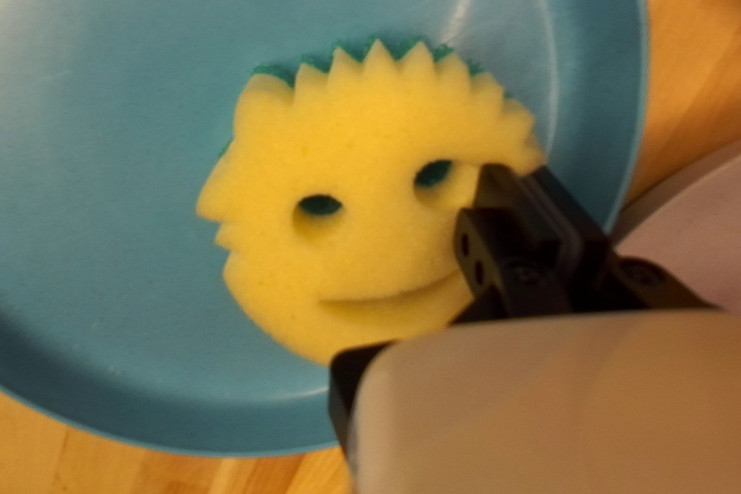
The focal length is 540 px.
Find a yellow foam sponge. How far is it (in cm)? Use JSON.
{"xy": [340, 187], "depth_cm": 15.2}
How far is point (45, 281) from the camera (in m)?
0.20
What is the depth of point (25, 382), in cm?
19.8
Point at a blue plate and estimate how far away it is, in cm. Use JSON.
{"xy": [29, 66], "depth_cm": 17.0}
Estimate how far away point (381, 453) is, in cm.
6.5
